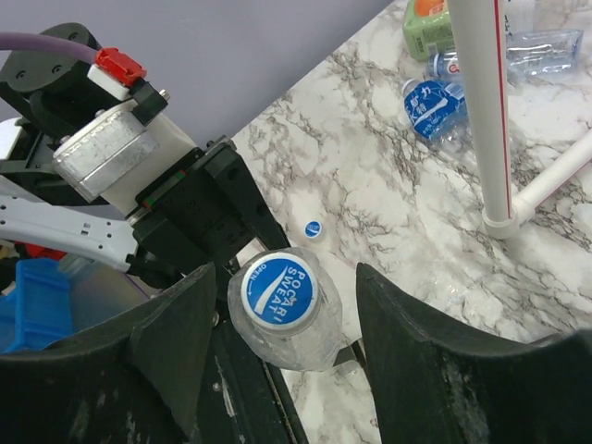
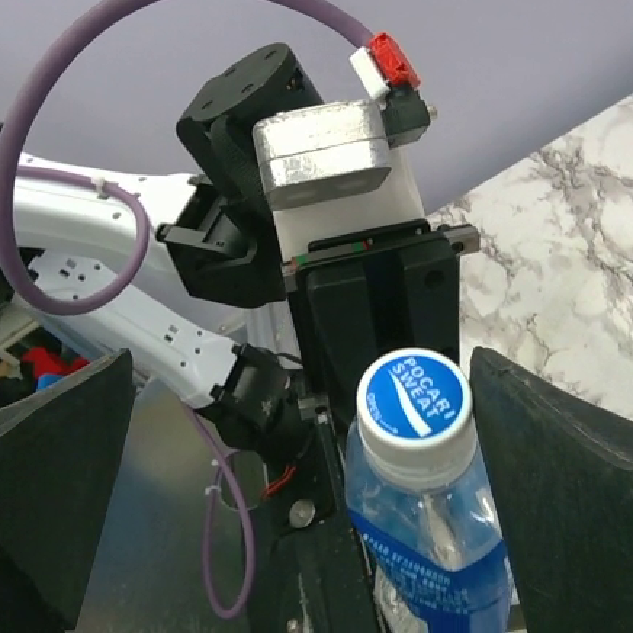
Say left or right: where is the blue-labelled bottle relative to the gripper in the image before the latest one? right
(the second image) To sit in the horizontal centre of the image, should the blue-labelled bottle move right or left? left
